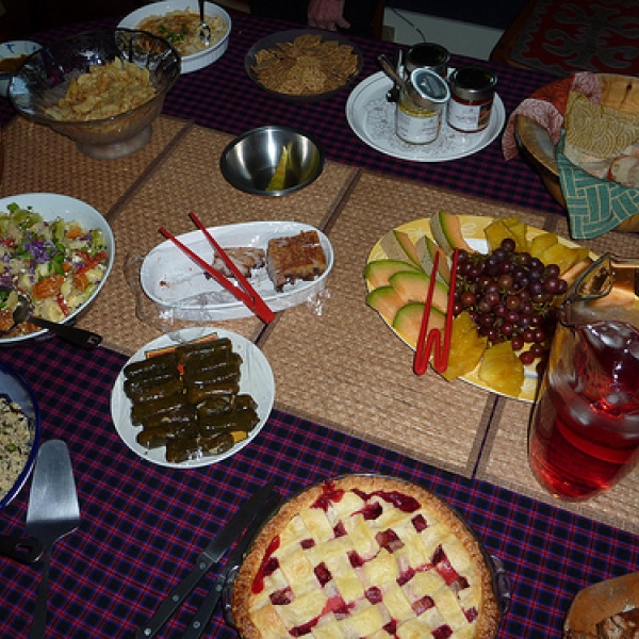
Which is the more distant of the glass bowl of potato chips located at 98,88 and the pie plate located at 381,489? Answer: The glass bowl of potato chips
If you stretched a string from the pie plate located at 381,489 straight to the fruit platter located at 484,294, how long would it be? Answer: 0.259 m
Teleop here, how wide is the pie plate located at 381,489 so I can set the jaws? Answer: 0.206 m
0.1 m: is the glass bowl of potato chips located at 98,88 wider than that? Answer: Yes
